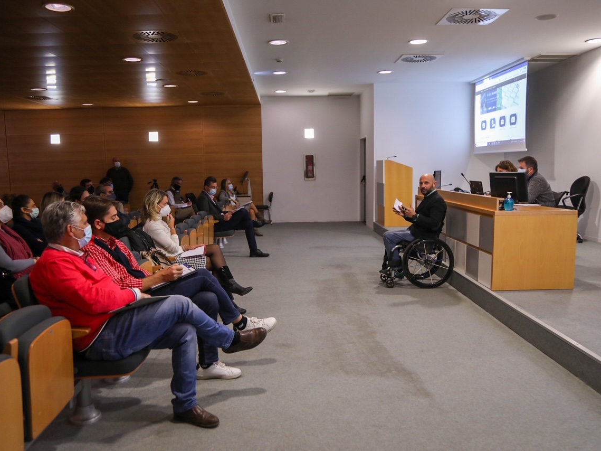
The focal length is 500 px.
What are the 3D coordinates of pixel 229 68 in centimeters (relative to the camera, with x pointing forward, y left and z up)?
(747, 105, 233)

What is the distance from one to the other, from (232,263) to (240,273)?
0.72m

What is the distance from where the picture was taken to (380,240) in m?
9.32

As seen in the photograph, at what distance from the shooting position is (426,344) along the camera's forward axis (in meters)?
3.90

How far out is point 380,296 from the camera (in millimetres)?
5330

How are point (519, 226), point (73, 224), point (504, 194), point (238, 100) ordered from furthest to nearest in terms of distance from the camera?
point (238, 100) → point (504, 194) → point (519, 226) → point (73, 224)

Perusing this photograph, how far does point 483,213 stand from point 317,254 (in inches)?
130

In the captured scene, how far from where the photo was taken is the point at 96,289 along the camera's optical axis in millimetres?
2462

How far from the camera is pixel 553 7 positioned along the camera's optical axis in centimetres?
564

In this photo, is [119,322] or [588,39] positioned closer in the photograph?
[119,322]

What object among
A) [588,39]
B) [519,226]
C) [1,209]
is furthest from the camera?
[588,39]

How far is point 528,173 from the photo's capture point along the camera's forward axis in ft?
22.1

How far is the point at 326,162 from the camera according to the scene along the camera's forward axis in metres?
12.6

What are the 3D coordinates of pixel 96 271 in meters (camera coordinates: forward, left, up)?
(2.61, 1.07, -0.24)

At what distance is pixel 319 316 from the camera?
4675 mm

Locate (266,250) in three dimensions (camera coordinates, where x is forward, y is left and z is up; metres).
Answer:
(8.43, 0.57, -0.41)

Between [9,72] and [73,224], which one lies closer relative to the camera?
[73,224]

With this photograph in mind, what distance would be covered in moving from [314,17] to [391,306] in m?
3.40

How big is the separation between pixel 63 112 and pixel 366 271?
9.18 meters

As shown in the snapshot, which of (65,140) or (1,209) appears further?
(65,140)

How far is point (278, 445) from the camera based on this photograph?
2.51m

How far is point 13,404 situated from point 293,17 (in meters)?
5.14

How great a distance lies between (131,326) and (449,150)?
936 cm
